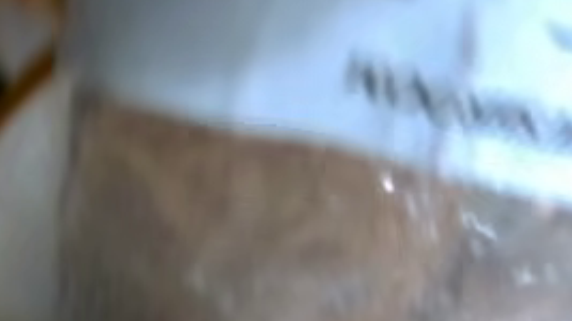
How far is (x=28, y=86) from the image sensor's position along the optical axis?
0.069 meters

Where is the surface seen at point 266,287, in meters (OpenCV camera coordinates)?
(-0.003, 0.017, 0.094)

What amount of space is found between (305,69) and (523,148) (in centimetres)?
4.4

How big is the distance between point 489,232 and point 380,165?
29mm

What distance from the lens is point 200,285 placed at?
0.088m

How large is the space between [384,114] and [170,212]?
3.2cm

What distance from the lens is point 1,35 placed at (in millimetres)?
66

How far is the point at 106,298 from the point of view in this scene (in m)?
0.082

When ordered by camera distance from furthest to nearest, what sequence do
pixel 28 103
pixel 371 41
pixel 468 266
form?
pixel 468 266 > pixel 371 41 > pixel 28 103

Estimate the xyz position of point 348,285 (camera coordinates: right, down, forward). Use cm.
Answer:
(0.9, 1.8, 10.2)

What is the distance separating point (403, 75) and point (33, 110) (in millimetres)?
48

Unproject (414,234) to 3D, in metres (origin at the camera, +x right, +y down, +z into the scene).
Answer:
(0.019, 0.011, 0.107)

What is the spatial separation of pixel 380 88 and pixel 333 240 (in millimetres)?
21

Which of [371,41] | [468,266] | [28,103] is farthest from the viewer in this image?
[468,266]

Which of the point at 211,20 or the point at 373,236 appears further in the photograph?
the point at 373,236

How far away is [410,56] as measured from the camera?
0.309 ft

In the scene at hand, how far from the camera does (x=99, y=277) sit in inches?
3.17

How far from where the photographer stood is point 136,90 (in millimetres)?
76

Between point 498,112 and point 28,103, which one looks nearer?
point 28,103

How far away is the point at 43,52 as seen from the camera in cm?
6.8

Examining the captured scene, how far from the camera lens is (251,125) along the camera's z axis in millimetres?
86

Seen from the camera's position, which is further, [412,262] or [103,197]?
[412,262]

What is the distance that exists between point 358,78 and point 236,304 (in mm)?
33
